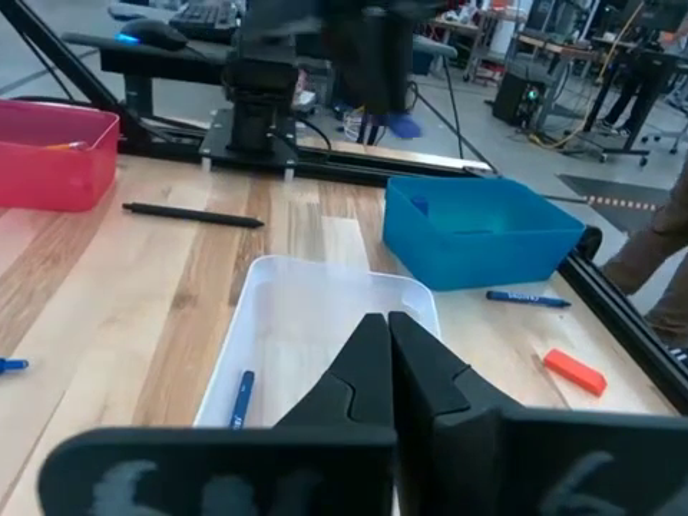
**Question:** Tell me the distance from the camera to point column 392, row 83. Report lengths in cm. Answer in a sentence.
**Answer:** In camera coordinates, point column 392, row 83 has a depth of 34.9 cm.

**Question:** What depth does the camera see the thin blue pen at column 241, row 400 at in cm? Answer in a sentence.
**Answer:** The scene depth at the thin blue pen at column 241, row 400 is 29.2 cm.

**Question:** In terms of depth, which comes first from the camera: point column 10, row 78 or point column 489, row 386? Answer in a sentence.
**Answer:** Of point column 489, row 386 and point column 10, row 78, the one nearer the lens is point column 489, row 386.

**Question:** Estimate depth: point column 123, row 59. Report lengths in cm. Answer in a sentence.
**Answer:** From where the picture was taken, point column 123, row 59 is about 85.0 cm away.

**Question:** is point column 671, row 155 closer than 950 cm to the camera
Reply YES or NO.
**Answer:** YES

